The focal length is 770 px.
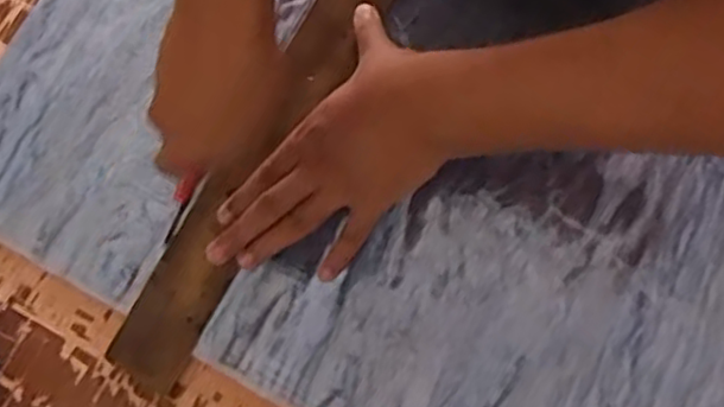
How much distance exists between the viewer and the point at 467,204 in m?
0.527

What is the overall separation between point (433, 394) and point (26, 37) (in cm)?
36.8

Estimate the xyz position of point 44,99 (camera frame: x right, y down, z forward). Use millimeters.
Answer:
(-220, -73, 517)

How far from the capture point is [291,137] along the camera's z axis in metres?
0.488

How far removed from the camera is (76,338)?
20.27 inches

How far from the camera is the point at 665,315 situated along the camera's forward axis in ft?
1.718

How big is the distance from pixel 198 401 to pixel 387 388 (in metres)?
0.123

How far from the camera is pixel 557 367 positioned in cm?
51.8

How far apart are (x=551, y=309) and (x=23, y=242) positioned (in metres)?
0.351

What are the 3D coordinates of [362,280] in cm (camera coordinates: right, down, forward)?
(0.0, 4.9, 52.0)

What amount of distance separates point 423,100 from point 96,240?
0.246 meters

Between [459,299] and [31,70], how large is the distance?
333 millimetres

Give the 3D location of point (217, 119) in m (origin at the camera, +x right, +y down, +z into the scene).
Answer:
(-0.078, -0.046, 0.408)

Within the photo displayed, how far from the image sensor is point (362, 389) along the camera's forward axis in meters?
0.514

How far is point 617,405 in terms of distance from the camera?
0.516 m

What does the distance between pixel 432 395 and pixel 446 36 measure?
0.244 metres

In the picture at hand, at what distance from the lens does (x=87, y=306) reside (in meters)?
0.516

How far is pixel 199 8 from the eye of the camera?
384mm
